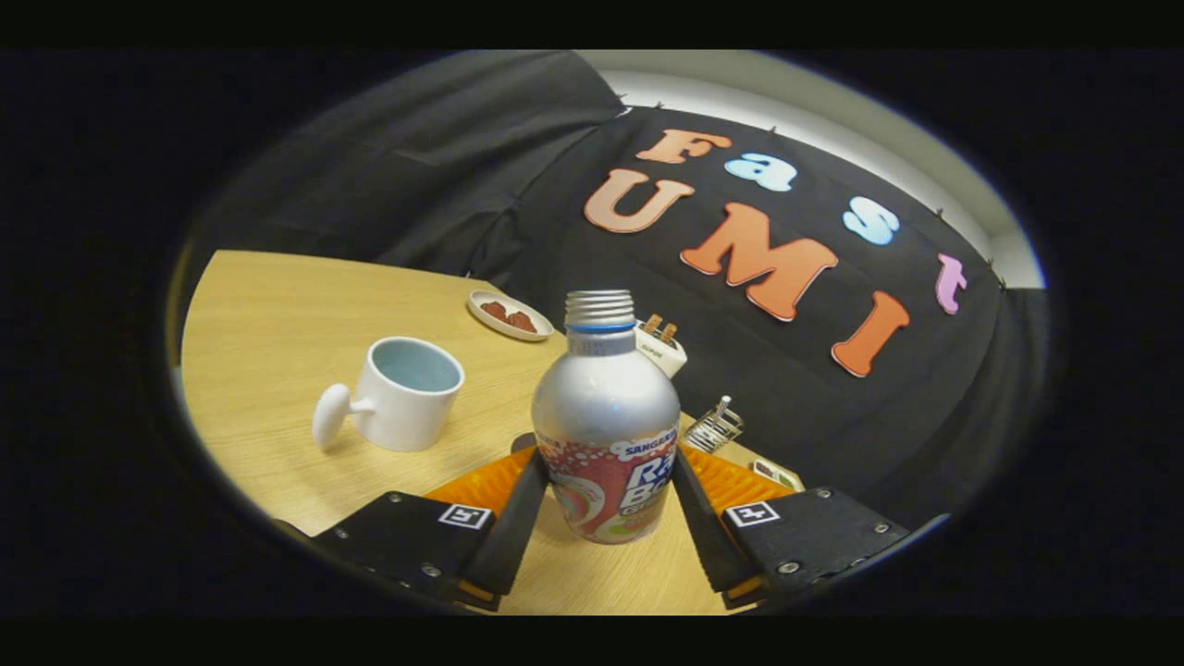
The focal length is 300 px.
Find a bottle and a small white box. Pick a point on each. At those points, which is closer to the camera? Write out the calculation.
Bottle: pixel (607, 416), depth ≈ 10.3 cm
Small white box: pixel (661, 348), depth ≈ 49.5 cm
Compare the depths: 10.3 < 49.5
Answer: bottle
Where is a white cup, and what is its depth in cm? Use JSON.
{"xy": [400, 392], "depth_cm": 18.5}
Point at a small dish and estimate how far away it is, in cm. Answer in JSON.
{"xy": [510, 314], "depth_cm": 69.1}
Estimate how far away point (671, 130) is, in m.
0.73
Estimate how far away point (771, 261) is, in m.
0.69
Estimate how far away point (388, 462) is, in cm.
19.7
